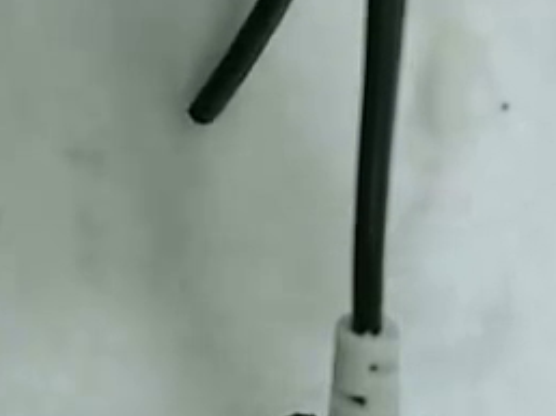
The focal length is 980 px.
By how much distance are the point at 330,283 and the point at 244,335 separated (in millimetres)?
15

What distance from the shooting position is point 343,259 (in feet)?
0.469

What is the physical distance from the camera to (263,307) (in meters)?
0.146

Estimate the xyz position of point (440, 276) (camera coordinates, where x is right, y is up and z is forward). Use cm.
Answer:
(2.4, -1.0, 14.2)

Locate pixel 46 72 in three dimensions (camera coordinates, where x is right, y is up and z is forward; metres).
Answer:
(-0.032, 0.019, 0.144)

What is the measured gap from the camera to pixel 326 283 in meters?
0.144

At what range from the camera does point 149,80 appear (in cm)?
14.2

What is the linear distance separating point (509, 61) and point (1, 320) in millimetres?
84

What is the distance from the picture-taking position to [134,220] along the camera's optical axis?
0.146 m

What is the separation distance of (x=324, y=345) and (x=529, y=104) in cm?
4.6

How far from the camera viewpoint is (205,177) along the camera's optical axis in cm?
14.4

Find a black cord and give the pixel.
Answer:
[382,93]

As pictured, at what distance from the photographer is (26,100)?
5.71 inches

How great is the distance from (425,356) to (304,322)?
0.062ft

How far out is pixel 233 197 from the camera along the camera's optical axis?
0.144 m

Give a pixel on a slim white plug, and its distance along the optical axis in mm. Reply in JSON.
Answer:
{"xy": [360, 386], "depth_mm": 112}
